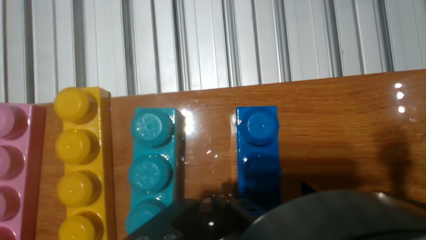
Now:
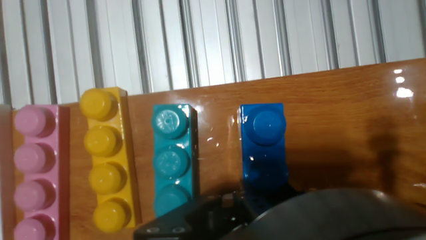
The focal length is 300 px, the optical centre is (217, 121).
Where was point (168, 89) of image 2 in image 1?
[155, 91]
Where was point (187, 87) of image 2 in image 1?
[176, 90]
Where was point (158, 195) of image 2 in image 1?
[134, 210]
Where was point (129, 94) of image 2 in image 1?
[112, 95]
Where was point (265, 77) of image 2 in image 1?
[262, 82]
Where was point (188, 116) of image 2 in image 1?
[173, 122]
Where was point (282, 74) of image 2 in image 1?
[281, 80]
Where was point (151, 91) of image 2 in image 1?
[137, 93]
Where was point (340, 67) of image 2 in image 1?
[344, 74]
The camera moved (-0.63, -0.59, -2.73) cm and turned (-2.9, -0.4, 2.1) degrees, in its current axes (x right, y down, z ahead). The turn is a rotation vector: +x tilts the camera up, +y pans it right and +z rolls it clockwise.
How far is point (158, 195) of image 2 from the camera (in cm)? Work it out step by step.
Match in image 1: (134, 210)
Lens distortion: small
With the camera's turn undone = (134, 210) rotated by (2.9, 0.4, -2.1) degrees = (140, 196)
Disparity in x = 140 - 158 = -18 px
Pixels from centre = 140 - 217 = -77 px
Depth = (focal length * move right - pixels from centre * move ahead) / disparity = (300 * (-0.63) - (-77) * (-2.73)) / (-18) = (-189 - 210.21) / (-18) = -399.21 / (-18) = 22.2 cm
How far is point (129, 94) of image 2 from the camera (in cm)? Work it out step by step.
Match in image 1: (112, 95)
Lens distortion: small
With the camera's turn undone = (112, 95) rotated by (2.9, 0.4, -2.1) degrees = (113, 84)
Disparity in x = 113 - 129 = -16 px
Pixels from centre = 113 - 217 = -104 px
Depth = (focal length * move right - pixels from centre * move ahead) / disparity = (300 * (-0.63) - (-104) * (-2.73)) / (-16) = (-189 - 283.92) / (-16) = -472.92 / (-16) = 29.6 cm
